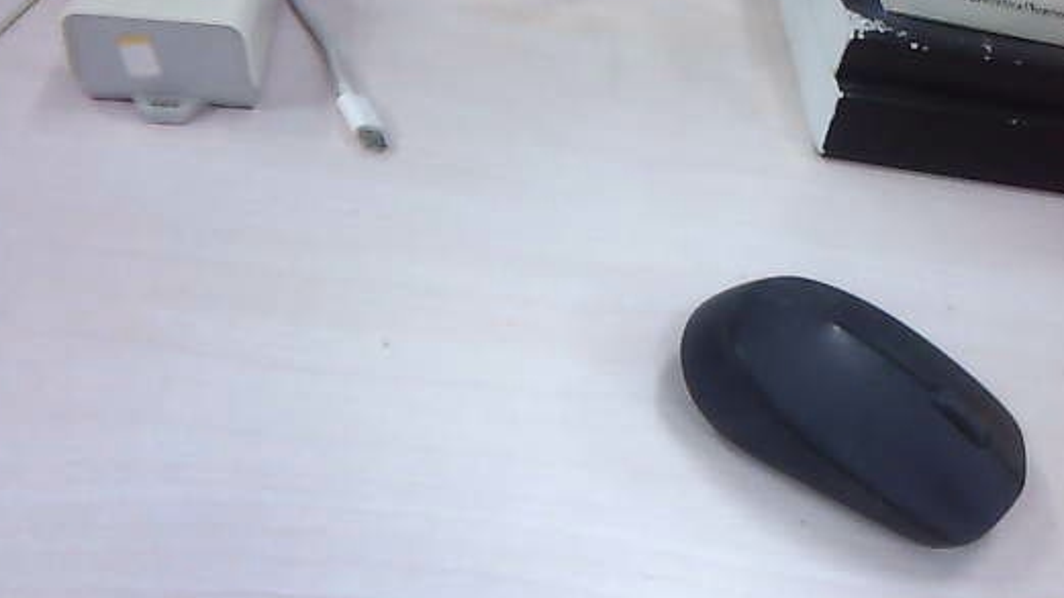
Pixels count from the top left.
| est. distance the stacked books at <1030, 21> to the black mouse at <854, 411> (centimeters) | 21.9 |
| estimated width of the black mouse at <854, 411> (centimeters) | 5.1 |
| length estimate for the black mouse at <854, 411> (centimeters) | 9.3 |
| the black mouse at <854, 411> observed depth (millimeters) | 225 |
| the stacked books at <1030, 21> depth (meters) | 0.361 |
